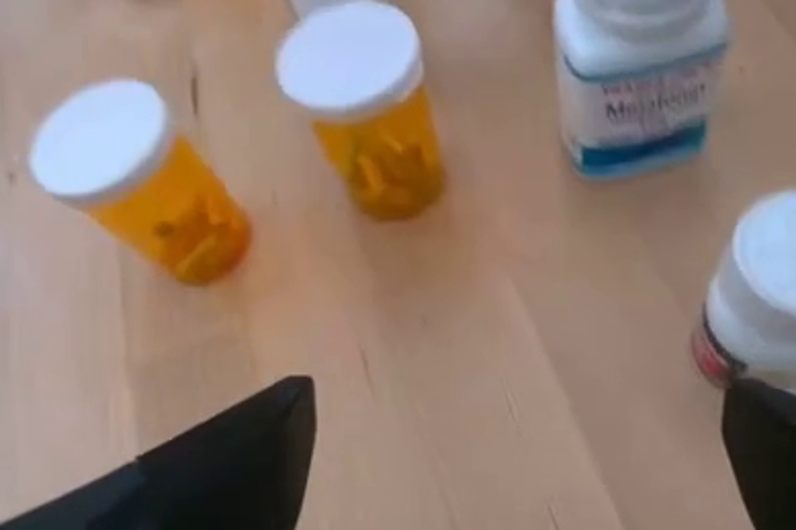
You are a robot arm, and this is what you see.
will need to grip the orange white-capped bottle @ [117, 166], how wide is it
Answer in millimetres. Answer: Around 38 mm, I'd say.
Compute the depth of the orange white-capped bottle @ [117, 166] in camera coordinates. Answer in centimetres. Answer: It's roughly 20 cm from the lens.
